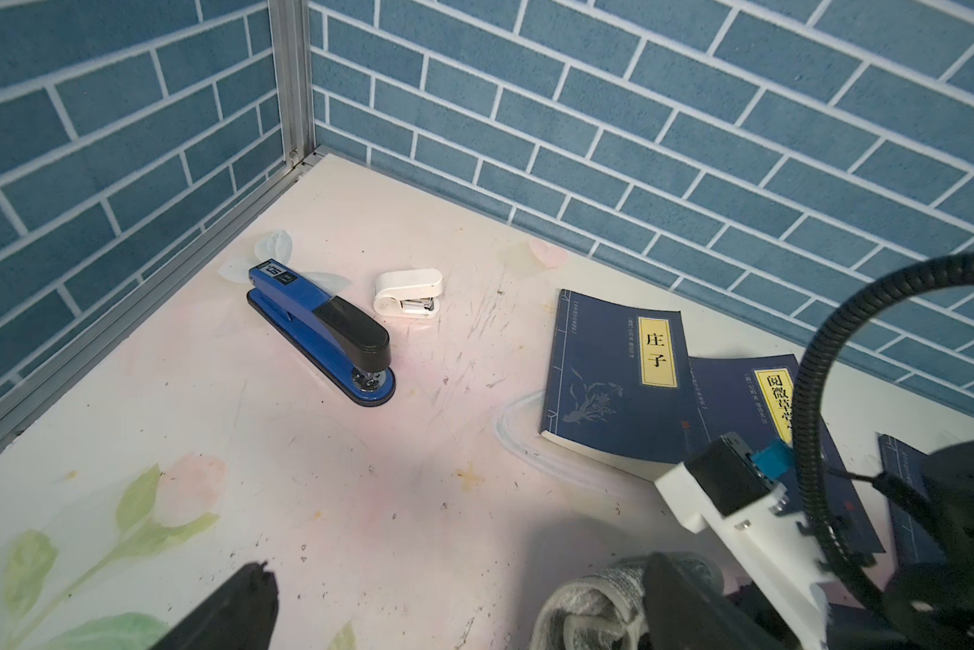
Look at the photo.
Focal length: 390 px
Work out how far the small white stapler is from the camera's viewpoint.
36.1 cm
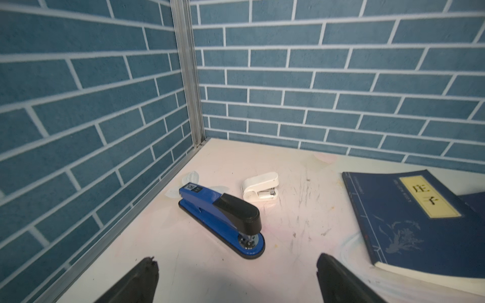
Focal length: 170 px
Work out how far the stapler at 223,217 is from the camera's viewpoint.
22.1 cm
